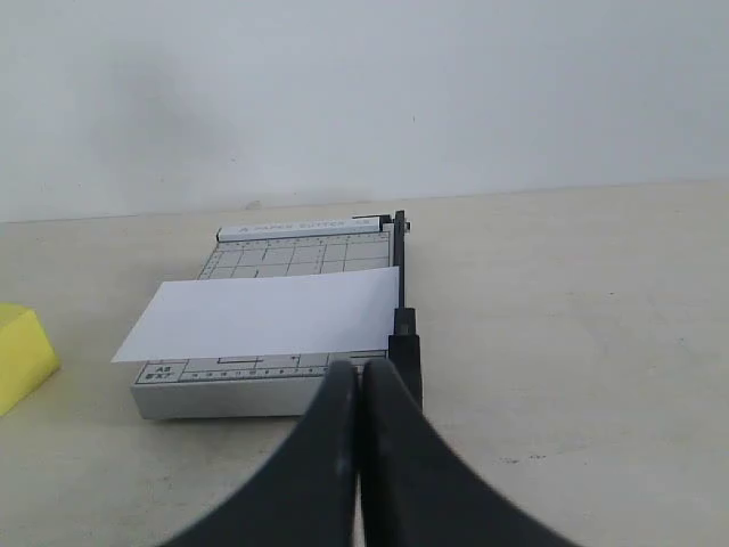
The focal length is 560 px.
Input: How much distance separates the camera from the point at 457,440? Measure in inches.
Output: 14.2 inches
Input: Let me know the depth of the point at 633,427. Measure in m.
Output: 0.353 metres
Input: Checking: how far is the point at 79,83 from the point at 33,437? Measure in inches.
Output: 16.5 inches
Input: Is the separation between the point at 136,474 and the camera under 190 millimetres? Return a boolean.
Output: false
